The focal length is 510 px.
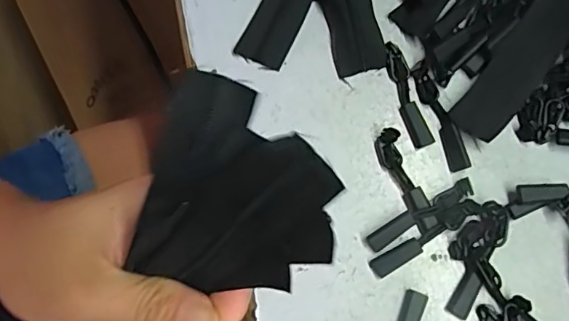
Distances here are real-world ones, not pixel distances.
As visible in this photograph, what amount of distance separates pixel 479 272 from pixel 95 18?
35.43 inches

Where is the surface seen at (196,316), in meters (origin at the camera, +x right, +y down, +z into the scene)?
(-0.032, 0.057, 0.188)

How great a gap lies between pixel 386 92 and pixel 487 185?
2.68 inches

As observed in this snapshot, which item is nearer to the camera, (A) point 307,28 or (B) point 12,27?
(A) point 307,28

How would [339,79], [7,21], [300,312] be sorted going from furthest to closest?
[7,21] > [339,79] > [300,312]

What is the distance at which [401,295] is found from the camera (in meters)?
0.24

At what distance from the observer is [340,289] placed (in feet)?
0.78

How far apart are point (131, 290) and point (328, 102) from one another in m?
0.13

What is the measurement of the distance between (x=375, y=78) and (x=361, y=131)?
30mm

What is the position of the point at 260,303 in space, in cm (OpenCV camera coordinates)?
(-1.1, 6.7, 23.7)

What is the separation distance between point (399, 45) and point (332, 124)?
0.06 metres

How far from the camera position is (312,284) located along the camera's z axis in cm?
23.9

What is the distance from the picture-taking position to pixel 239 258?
170 mm

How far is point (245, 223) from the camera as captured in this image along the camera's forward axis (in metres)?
0.16

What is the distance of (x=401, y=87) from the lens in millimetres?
262

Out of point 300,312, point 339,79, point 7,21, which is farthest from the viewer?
point 7,21

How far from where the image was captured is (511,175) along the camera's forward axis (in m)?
0.25

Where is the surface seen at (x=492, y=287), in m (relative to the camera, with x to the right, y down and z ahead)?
(0.096, 0.058, 0.233)

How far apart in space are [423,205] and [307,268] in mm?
63

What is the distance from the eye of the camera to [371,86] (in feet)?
0.87

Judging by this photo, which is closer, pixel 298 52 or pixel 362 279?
pixel 362 279

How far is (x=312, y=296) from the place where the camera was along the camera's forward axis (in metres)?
0.24
